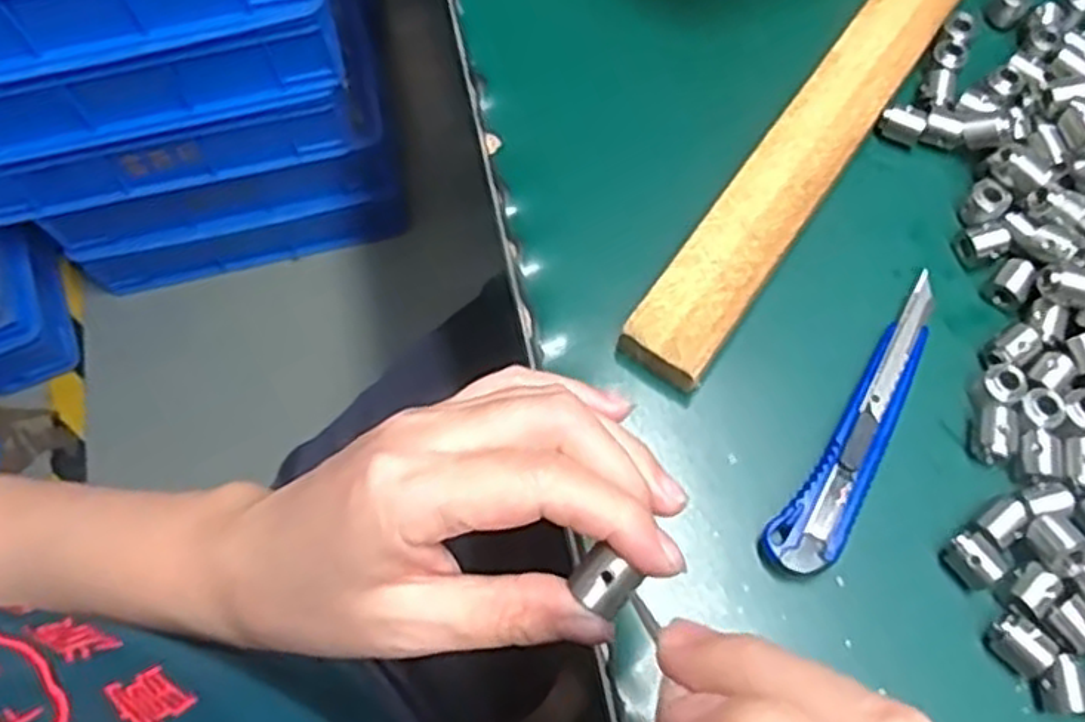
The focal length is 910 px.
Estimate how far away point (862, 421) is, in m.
0.340
